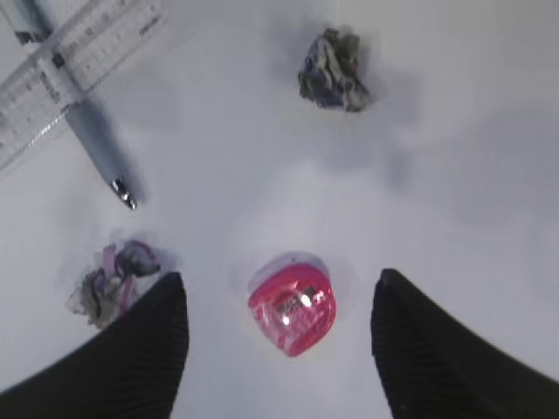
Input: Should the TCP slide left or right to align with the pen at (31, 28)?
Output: left
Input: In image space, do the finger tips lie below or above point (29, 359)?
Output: above
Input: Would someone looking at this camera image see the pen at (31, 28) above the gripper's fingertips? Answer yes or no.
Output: yes
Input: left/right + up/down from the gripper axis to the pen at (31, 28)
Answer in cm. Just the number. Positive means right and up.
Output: [-11.1, 6.0]
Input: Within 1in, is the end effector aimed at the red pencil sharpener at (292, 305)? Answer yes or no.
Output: no
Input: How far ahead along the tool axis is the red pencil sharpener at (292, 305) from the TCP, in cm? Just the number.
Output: 6.8
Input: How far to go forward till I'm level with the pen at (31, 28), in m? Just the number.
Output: 0.118
